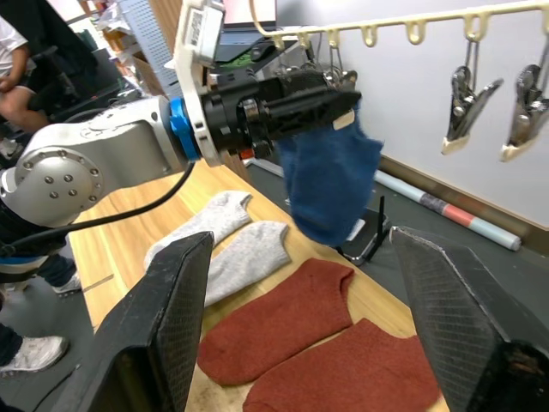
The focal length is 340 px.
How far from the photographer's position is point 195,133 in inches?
9.63

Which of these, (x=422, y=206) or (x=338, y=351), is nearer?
(x=338, y=351)

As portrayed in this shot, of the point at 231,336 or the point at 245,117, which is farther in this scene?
the point at 231,336

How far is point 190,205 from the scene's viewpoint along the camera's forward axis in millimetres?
568

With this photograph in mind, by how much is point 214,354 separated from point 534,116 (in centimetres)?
33.3

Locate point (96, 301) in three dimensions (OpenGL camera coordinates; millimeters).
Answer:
(-246, -136, -459)

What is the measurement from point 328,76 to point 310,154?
0.252 ft

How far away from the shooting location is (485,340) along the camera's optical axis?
6.0cm

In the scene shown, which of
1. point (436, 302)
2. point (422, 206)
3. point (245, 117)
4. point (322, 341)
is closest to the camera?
point (436, 302)

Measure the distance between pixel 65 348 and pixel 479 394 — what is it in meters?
1.497

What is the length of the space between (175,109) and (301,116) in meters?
0.095

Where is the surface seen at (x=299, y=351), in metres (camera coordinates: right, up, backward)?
(0.026, -0.150, -0.337)

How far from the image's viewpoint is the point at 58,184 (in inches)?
9.33

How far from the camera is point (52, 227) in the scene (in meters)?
0.260

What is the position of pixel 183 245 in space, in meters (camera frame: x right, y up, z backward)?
(-0.024, -0.011, -0.087)

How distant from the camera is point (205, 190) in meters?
0.590

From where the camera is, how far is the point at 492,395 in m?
0.061

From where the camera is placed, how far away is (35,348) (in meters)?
1.192

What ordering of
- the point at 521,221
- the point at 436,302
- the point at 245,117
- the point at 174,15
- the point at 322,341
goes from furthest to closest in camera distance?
the point at 521,221 > the point at 174,15 > the point at 322,341 > the point at 245,117 > the point at 436,302

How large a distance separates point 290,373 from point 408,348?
0.112m

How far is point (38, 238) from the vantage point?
25.3 centimetres

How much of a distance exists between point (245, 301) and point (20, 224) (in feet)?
0.786

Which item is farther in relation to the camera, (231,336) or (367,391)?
(231,336)
